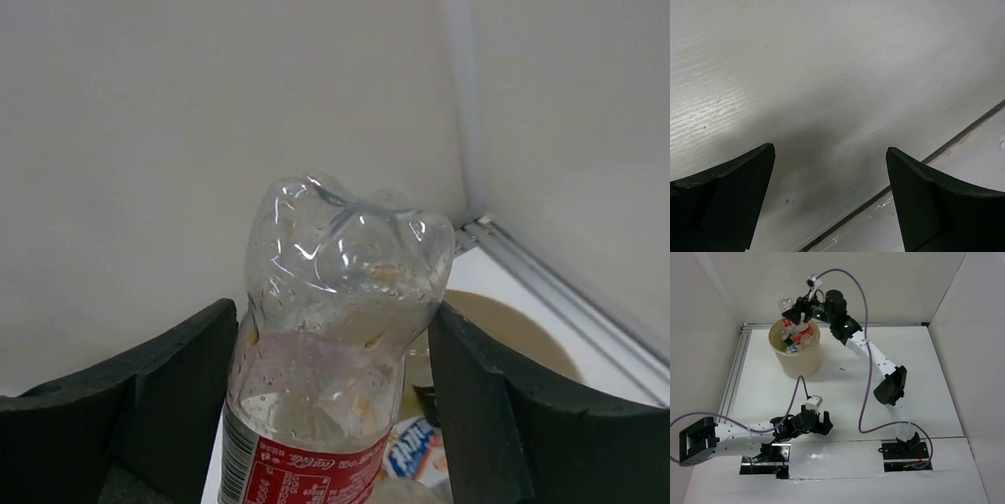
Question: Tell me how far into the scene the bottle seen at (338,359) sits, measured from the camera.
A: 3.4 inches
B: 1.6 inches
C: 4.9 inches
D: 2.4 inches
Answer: C

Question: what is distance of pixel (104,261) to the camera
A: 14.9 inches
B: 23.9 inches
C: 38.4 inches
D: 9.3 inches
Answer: B

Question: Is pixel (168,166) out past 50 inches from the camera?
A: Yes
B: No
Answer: B

